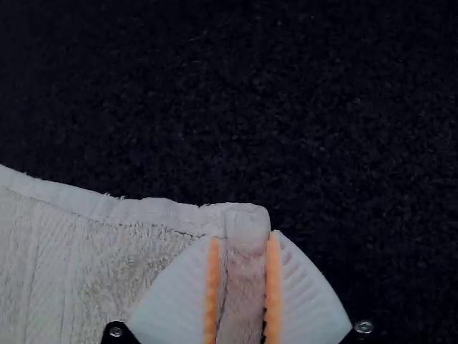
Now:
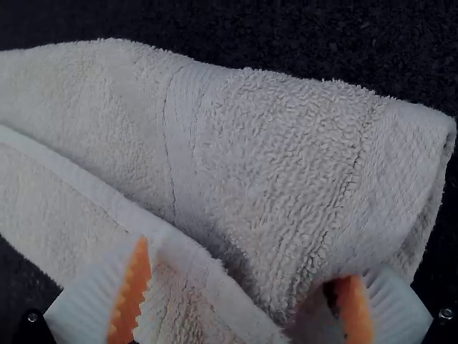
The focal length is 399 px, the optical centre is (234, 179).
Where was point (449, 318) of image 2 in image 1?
on the gripper
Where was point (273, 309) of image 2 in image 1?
out of view
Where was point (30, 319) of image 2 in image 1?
on the gripper
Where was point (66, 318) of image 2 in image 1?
on the gripper
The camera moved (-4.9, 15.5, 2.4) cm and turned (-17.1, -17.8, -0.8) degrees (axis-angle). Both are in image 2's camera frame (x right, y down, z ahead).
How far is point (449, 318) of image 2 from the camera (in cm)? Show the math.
Match in image 1: it moves with the camera, so can't triangulate
Depth by eye ≈ 7.6 cm
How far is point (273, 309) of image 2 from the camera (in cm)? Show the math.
Match in image 1: out of view, so can't triangulate
Depth by eye ≈ 10.8 cm
